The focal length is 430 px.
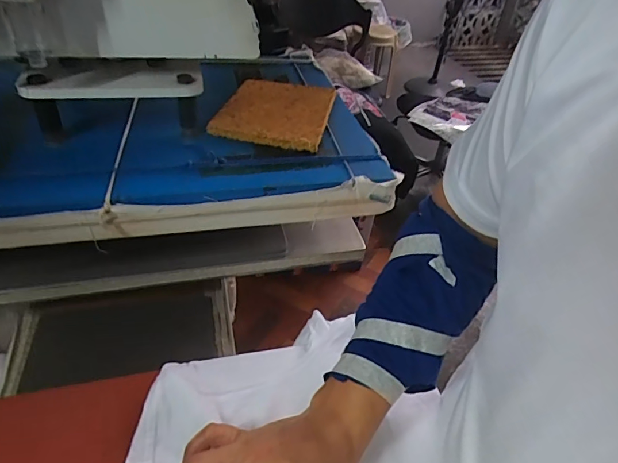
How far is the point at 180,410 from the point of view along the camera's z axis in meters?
0.376

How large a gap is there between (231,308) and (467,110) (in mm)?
1448

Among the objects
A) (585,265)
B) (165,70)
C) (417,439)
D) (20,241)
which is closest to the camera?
(585,265)

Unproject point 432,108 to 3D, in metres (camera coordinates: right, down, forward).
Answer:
(0.588, -0.584, 2.040)

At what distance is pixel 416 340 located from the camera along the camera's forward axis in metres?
0.349

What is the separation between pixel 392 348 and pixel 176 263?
30.6cm

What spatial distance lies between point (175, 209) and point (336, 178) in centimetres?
17.7

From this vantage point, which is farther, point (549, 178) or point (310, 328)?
point (310, 328)

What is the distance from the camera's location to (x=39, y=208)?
0.413m

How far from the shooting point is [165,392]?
0.379m

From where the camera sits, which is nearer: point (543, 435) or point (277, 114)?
point (543, 435)

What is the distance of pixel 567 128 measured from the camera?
0.202 meters

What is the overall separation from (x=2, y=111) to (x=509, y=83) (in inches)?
20.88

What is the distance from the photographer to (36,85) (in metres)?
0.446

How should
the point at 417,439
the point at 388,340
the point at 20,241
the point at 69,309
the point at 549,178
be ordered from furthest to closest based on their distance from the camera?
1. the point at 69,309
2. the point at 20,241
3. the point at 417,439
4. the point at 388,340
5. the point at 549,178

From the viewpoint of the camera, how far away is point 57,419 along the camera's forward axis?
37.9 cm

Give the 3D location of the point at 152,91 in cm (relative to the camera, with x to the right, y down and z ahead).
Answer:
(-17.2, -15.4, 47.2)

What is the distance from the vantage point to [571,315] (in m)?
0.193

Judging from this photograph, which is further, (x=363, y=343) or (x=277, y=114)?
(x=277, y=114)

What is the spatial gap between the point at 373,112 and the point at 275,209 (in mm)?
1140

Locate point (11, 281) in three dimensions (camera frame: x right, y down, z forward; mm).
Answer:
(-344, 58, 500)

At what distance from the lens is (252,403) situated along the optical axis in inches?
15.59

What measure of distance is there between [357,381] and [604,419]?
18.5 cm
